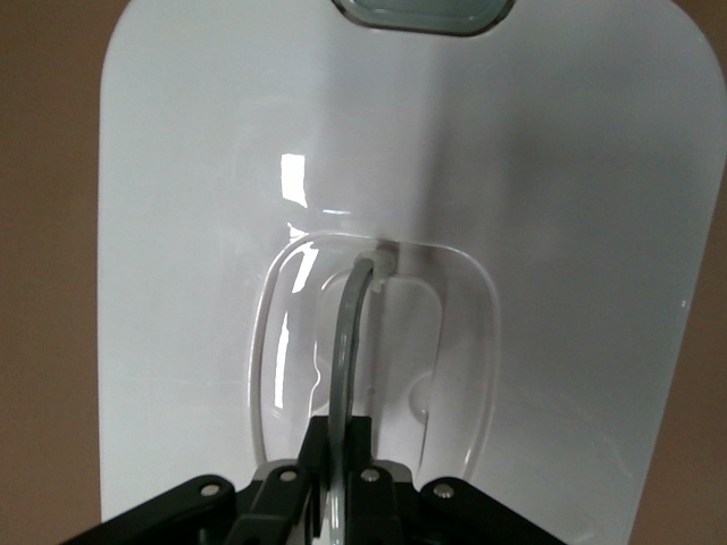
### If you stretched a string from the spot at pixel <648, 74> straight to the spot at pixel <482, 433>, how long would it be? (in cm) Roughly is fine. Write numbers in words.
Eighteen centimetres.

### Quick one: depth of the spot at pixel <643, 271>? (in cm) Roughly is fine. Write numbers in words.
Twenty-one centimetres.

### How far is the spot at pixel <177, 405> from the spot at pixel <643, 271>? (in cm) Roughly is fine. Write numbers in words.
Twenty-four centimetres.

### Does the spot at pixel <177, 405> or the spot at pixel <377, 461> sit farther from the camera?
The spot at pixel <177, 405>.

### depth of the spot at pixel <648, 74>
(in cm) Roughly is fine. Write numbers in words.
Nineteen centimetres.

### Where along the depth axis is the spot at pixel <215, 193>, counting from the camera? (in cm) Roughly is fine. Write numbers in words.
Twenty-one centimetres.

### What depth does the camera see the spot at pixel <394, 251> at? (in cm) Roughly is fine. Write numbers in words.
Twenty-one centimetres.

### Estimate the distance that separates the spot at pixel <215, 193> and the spot at pixel <394, 251>. (in cm) Roughly is fine. Write numbers in words.
Nine centimetres.

